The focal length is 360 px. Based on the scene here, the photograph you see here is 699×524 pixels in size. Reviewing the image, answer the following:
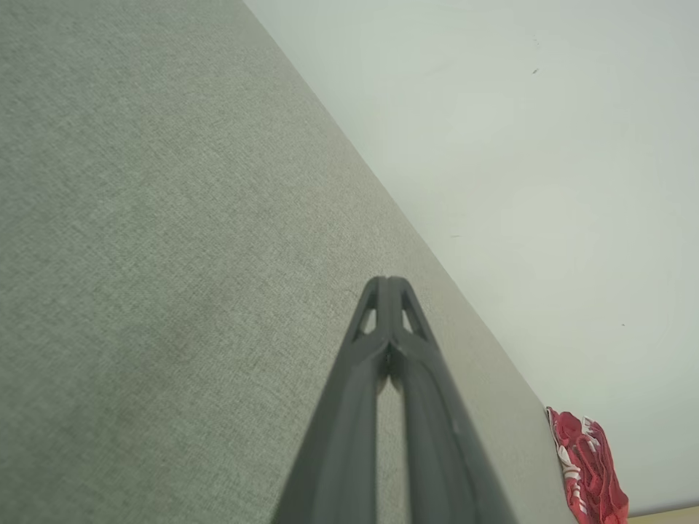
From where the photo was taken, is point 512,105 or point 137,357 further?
point 512,105

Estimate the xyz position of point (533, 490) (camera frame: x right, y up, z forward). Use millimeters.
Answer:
(201, -252, 374)

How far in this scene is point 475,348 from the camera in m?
0.422

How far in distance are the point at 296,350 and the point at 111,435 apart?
0.092m

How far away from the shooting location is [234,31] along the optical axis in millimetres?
320

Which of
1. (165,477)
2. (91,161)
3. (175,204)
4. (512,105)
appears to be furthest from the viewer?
(512,105)

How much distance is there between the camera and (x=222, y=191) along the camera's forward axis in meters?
0.211

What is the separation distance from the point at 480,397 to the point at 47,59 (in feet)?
1.370

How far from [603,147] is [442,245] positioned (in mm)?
314

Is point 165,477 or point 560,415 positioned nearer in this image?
point 165,477

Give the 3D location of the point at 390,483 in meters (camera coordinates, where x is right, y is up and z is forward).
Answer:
(0.025, -0.135, 0.216)

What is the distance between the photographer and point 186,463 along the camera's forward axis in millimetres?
143

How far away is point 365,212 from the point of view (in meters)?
0.343

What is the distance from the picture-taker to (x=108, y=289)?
147 mm

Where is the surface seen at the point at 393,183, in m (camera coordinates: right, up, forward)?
(0.080, 0.142, 0.634)

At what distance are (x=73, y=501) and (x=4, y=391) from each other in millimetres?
41

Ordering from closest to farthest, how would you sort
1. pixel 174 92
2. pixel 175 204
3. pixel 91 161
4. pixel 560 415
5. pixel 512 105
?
pixel 91 161 < pixel 175 204 < pixel 174 92 < pixel 512 105 < pixel 560 415

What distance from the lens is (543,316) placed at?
73.1 cm

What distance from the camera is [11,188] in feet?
0.444

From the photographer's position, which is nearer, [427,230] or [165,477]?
[165,477]

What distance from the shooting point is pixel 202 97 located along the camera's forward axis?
23.5 centimetres

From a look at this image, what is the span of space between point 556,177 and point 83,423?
658 millimetres

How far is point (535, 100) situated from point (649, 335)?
0.578 m
